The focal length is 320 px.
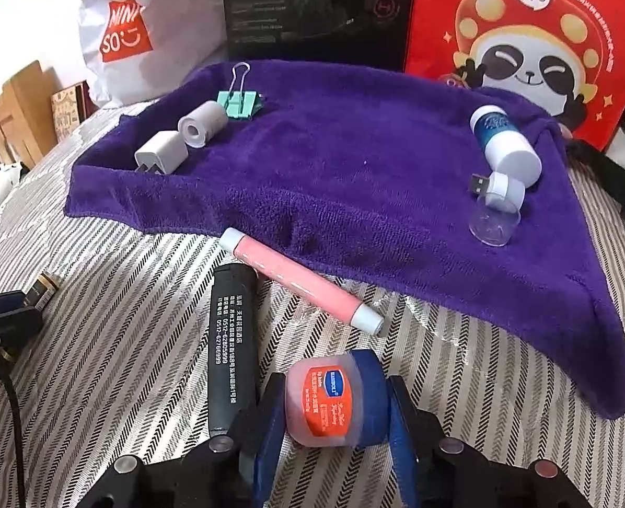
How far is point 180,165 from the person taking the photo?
223 mm

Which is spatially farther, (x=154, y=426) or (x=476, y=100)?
(x=476, y=100)

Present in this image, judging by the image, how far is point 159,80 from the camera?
33.1cm

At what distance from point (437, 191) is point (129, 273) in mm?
191

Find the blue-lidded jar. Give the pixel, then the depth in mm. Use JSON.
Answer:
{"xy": [338, 399], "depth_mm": 99}

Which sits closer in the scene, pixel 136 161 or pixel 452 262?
pixel 452 262

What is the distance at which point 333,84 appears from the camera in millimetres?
278

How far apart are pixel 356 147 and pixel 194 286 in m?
0.146

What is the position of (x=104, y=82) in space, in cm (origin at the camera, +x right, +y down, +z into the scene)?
(-28.2, -24.4, 32.5)

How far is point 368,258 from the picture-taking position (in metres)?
0.136

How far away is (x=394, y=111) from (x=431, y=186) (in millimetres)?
109

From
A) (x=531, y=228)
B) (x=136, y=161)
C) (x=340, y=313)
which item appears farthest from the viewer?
(x=136, y=161)

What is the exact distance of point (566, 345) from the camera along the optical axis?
108 millimetres

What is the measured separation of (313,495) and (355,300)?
8.0 cm

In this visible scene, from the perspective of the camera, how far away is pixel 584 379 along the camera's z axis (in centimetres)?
10.1

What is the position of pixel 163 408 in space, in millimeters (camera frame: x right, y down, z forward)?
(-65, 63, 115)

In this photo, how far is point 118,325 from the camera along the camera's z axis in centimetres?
14.3

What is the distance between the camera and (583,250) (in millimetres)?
117
